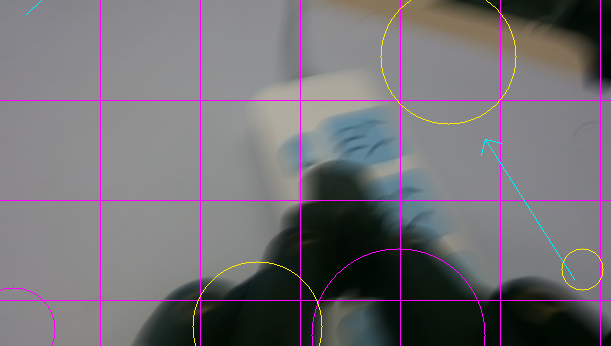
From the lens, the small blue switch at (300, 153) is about fifteen centimetres away.
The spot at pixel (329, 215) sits eight centimetres from the camera.
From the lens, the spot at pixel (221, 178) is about eighteen centimetres away.
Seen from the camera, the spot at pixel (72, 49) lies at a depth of twenty-four centimetres.
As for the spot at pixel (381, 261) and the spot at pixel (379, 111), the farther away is the spot at pixel (379, 111).
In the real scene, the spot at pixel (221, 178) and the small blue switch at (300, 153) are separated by six centimetres, point to point.
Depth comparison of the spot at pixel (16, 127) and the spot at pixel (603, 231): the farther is the spot at pixel (16, 127).
